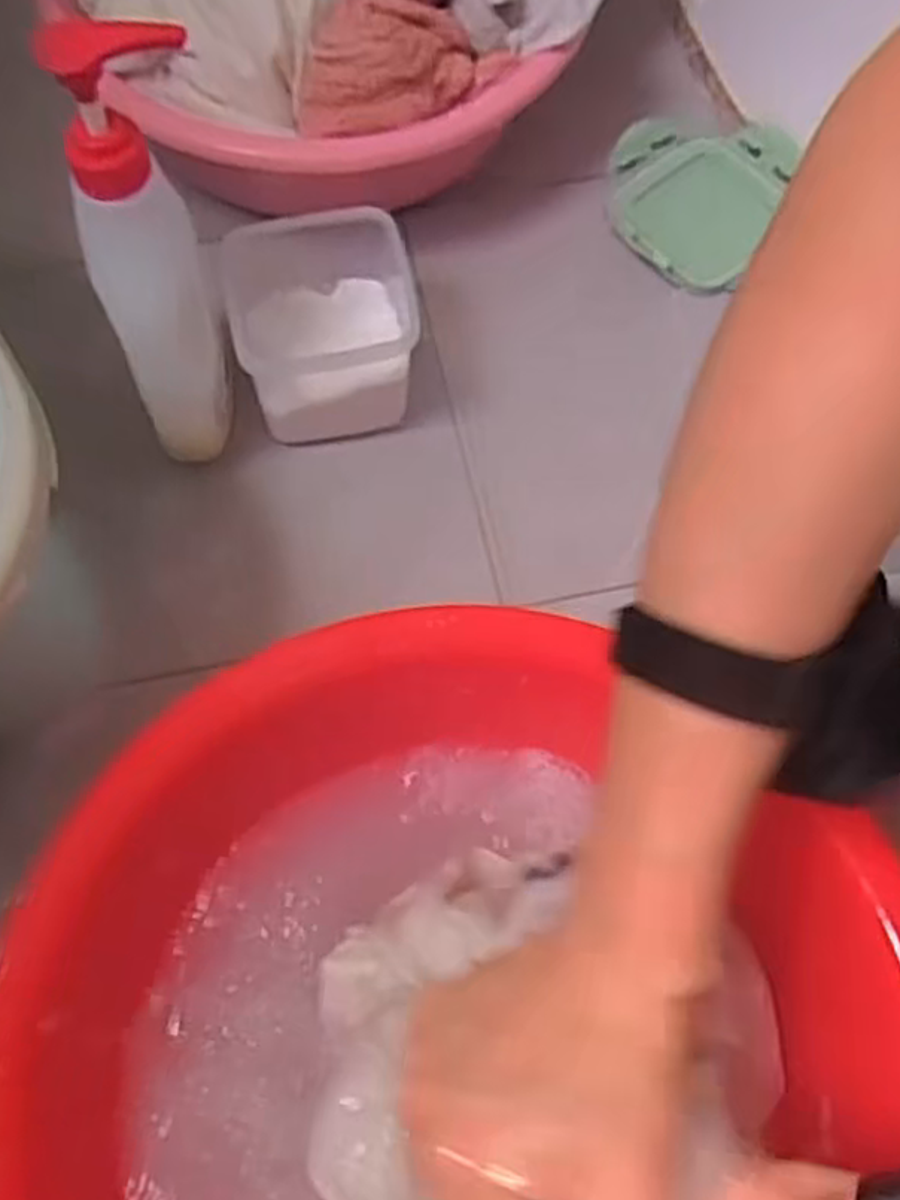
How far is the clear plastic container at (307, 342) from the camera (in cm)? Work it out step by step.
Endpoints: (323, 212), (323, 443)
True size ~ 13.8 cm
Size in pixels = 443 - 212 = 231 px
Focal length ~ 1020 px
Distance from the camera = focal length * true size / size in pixels = 1020 * 13.8 / 231 = 60.9 cm
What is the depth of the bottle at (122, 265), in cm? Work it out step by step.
Endpoints: (119, 21), (182, 463)
True size ~ 22.1 cm
Size in pixels = sqrt((182 - 119)**2 + (463 - 21)**2) = 446 px
Distance from the camera = focal length * true size / size in pixels = 1020 * 22.1 / 446 = 50.5 cm
